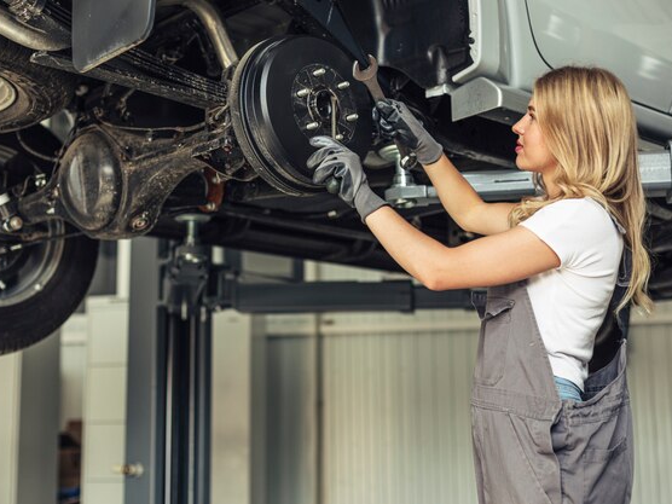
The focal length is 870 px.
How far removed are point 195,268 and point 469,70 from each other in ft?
4.89

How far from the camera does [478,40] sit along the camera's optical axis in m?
1.50

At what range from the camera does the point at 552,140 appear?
4.46 feet

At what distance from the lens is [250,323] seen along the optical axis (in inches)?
248

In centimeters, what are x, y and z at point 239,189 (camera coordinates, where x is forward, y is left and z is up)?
(212, 23, 15)

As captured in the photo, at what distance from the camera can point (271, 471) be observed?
690cm

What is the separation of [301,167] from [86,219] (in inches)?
23.6

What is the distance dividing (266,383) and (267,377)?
107 millimetres

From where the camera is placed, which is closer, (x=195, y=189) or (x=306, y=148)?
(x=306, y=148)

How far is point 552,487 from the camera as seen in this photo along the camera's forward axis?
1281mm

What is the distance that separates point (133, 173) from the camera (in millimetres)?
1780

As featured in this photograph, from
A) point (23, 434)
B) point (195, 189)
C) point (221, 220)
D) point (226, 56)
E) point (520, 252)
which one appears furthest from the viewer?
point (23, 434)

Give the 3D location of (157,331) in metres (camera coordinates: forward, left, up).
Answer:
(3.32, 0.68, -0.30)

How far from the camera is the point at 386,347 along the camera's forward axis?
6.66 metres

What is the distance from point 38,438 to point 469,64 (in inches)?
162

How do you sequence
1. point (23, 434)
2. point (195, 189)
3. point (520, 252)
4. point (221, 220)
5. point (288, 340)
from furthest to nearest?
point (288, 340) → point (23, 434) → point (221, 220) → point (195, 189) → point (520, 252)

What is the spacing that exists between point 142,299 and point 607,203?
297cm

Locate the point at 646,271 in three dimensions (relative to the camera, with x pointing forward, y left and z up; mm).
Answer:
(1379, -487, -30)

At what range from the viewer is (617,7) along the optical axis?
5.82 ft

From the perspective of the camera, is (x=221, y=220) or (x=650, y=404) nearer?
(x=221, y=220)

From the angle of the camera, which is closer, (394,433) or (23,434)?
(23,434)

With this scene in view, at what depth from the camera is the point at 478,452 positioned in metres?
1.38

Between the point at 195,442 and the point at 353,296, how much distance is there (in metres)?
0.83
